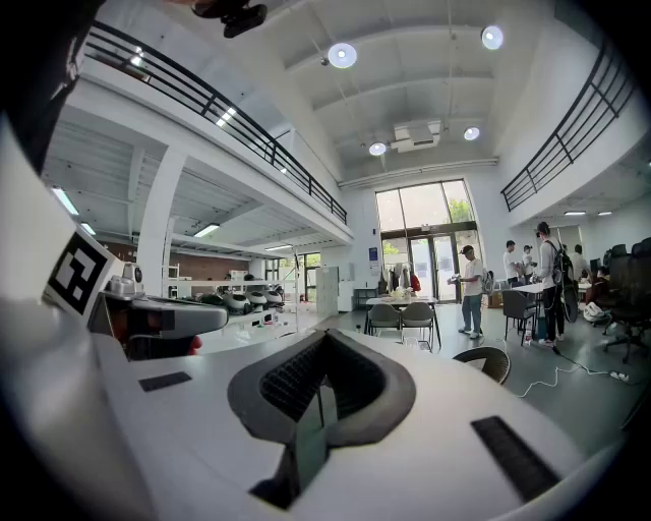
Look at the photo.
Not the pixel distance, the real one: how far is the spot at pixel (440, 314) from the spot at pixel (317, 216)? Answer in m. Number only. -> 4.06
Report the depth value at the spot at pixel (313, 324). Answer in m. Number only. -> 4.06
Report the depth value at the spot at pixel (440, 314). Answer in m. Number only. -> 3.41
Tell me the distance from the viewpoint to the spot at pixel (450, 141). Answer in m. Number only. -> 3.92
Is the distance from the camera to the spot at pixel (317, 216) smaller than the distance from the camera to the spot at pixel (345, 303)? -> yes
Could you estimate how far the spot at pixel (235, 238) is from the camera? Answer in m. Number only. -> 4.88
